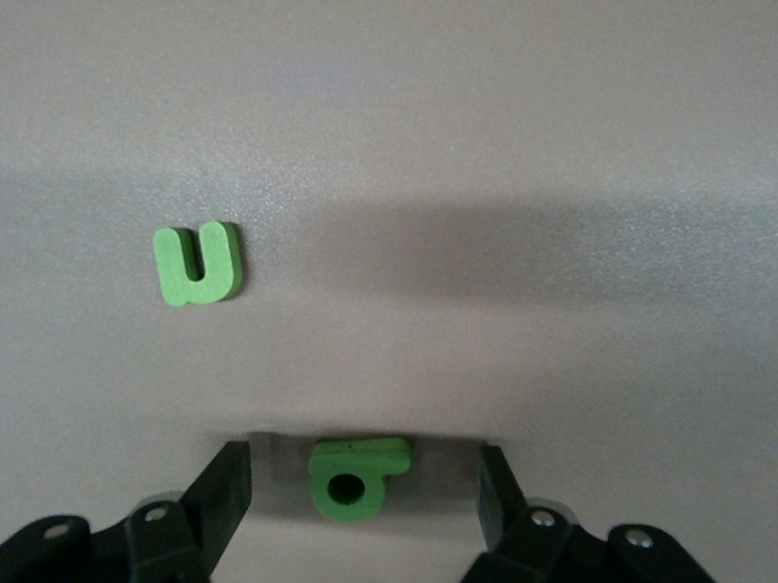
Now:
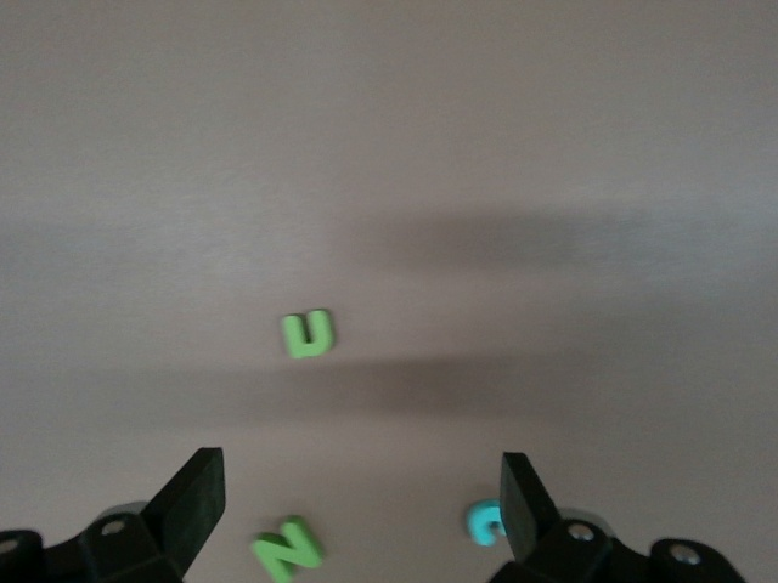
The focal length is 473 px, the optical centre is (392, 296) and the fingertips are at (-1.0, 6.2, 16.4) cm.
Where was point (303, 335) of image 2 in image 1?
[190, 265]
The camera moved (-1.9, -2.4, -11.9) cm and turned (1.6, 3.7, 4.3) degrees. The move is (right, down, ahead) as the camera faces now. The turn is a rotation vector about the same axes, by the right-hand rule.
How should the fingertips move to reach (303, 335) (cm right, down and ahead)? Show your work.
Same point in image 1: (190, 265)
Lens distortion: small
Corrected for the turn = (190, 265) rotated by (-1.6, -3.7, -4.3) degrees = (152, 294)
Disparity in x = 152 - 303 = -151 px
Pixels from centre = 152 - 392 = -240 px
Depth = (focal length × move right - pixels from centre × move ahead) / disparity = (473 × (-1.9) - (-240) × (-11.9)) / (-151) = (-898.7 - 2856) / (-151) = -3754.7 / (-151) = 24.9 cm
Right of the camera = (x - centre x) × depth / focal length = (303 - 392) × 24.9 / 473 = -4.7 cm
Down from the camera = (y - centre y) × depth / focal length = (335 - 296) × 24.9 / 473 = 2.1 cm
Offset = (right, down, depth) - fingertips = (-4.7, 2.1, 24.9) - (-1.0, 6.2, 16.4) = (-3.7, -4.1, 8.5) cm
Between the fingers? no
